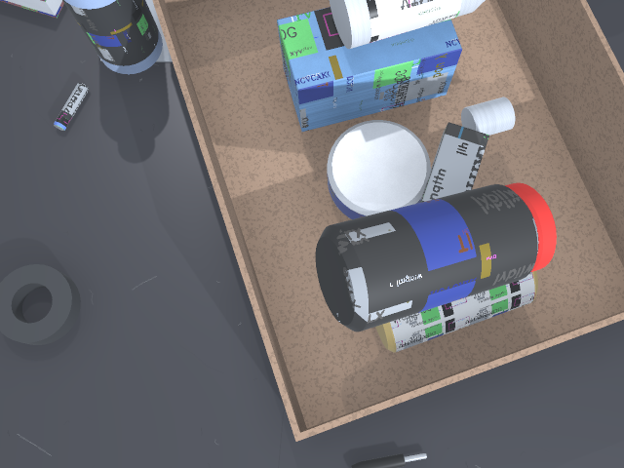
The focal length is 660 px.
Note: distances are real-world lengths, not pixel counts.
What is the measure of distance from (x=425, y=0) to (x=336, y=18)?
0.070m

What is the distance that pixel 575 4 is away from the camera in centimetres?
48.7

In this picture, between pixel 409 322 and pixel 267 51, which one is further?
pixel 267 51

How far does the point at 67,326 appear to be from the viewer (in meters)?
0.541

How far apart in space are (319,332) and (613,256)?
0.255 m

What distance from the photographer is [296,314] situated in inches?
21.36

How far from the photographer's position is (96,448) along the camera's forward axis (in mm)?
524

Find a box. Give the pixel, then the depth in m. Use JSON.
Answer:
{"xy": [363, 69], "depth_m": 0.512}

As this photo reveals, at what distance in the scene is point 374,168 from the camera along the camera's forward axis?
0.537m

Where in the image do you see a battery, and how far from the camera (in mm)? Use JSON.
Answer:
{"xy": [71, 106], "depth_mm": 591}

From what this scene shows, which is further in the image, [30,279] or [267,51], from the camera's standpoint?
[267,51]

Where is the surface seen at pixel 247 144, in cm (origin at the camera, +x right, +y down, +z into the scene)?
(-5.6, -7.8, 58.3)

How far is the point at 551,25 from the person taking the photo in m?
0.532

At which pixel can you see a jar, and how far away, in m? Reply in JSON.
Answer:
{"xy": [432, 253], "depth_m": 0.395}

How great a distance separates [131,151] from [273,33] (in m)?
0.167

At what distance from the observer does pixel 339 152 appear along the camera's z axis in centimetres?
54.1

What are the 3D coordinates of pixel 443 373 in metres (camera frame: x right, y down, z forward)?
(0.105, 0.112, 0.527)

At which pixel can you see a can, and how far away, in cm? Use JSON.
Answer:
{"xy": [376, 169], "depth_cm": 53.6}

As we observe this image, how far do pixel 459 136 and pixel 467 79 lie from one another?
11.9cm

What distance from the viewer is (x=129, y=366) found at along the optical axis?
0.540 metres
